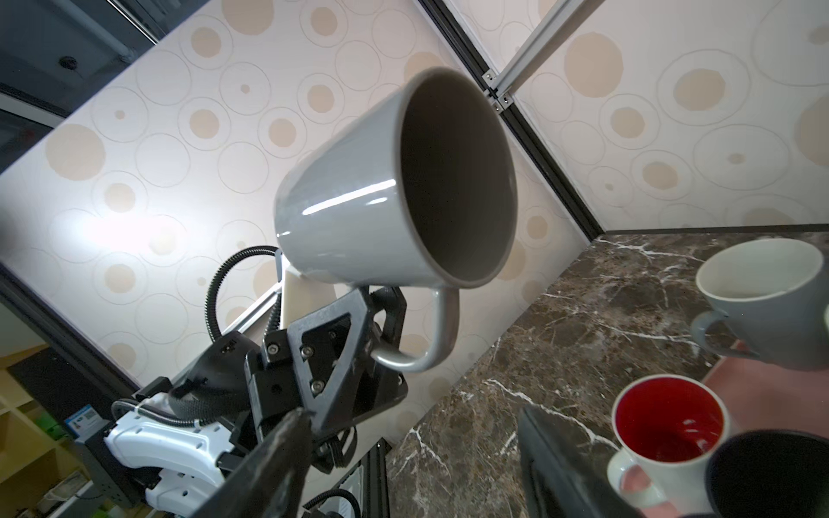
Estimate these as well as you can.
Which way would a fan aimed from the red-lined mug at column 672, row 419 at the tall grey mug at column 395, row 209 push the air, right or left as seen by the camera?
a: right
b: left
b
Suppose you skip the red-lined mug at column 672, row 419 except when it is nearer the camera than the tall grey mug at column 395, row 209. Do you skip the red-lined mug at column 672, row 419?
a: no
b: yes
b
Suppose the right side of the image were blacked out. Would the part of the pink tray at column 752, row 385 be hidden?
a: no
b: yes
b
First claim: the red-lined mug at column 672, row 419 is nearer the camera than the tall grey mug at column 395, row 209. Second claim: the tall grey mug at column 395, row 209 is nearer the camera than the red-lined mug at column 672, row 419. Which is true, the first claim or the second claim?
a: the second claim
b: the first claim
a
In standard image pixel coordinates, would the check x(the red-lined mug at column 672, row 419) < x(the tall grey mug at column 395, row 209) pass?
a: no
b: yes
a
